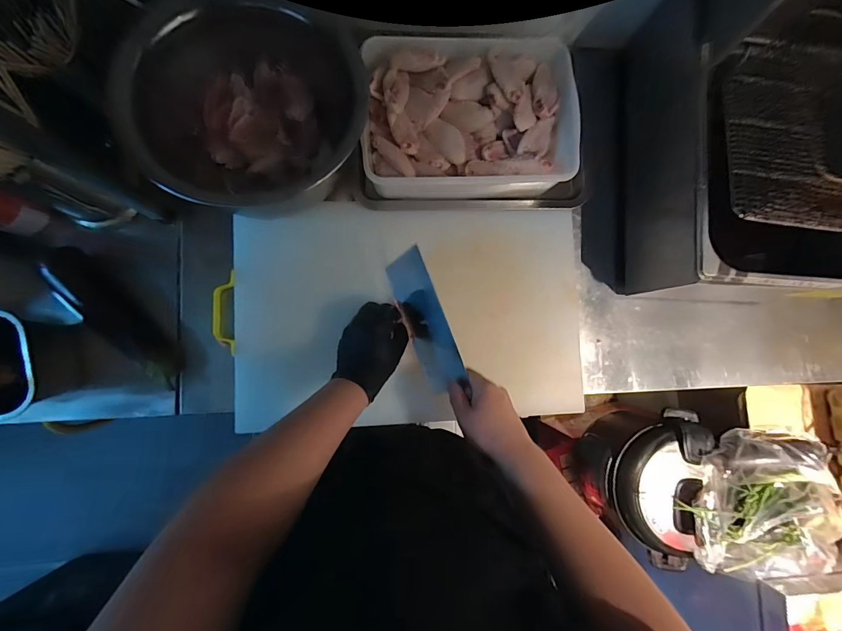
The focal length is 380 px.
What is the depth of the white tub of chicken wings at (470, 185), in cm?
58.5
